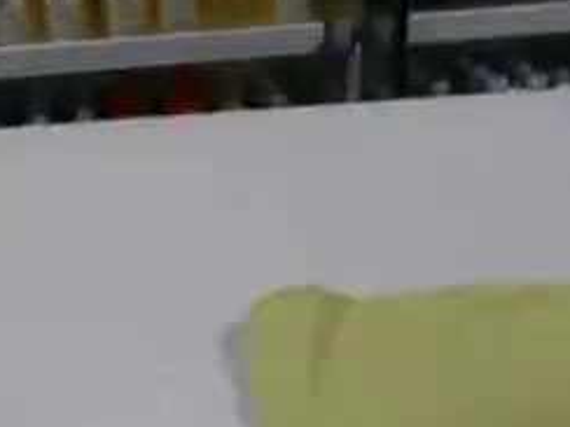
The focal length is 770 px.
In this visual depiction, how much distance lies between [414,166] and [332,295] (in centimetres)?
15.9

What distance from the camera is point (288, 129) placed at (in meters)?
0.542

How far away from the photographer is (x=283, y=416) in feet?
0.941

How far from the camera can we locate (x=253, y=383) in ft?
0.994

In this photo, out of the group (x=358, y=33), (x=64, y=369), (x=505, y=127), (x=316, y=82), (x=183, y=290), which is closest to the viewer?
(x=64, y=369)

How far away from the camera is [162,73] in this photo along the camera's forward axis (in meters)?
1.193

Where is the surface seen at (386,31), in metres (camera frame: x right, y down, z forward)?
(0.125, -0.225, 0.990)

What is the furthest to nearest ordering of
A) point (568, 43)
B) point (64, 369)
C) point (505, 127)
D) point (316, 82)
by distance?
point (568, 43) → point (316, 82) → point (505, 127) → point (64, 369)

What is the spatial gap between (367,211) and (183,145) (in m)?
0.147

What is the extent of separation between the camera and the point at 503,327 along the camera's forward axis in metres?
0.335

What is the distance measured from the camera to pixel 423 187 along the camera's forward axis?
1.519 feet

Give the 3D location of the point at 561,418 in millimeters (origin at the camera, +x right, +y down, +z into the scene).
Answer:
(103, 77, 287)

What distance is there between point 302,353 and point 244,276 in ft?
0.232

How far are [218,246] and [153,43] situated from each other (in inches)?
26.53

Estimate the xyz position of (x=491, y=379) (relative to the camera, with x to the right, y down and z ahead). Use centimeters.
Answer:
(8.2, 6.6, 30.7)

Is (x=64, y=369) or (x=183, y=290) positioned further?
(x=183, y=290)

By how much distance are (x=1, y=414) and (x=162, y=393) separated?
6.3 cm

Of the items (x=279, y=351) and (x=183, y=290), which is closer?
(x=279, y=351)

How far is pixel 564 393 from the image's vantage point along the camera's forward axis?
30.0cm

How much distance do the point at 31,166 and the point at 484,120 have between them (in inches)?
12.29

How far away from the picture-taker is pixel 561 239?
0.409 metres

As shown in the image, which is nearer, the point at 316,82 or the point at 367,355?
the point at 367,355

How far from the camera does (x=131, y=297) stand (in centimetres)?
36.3
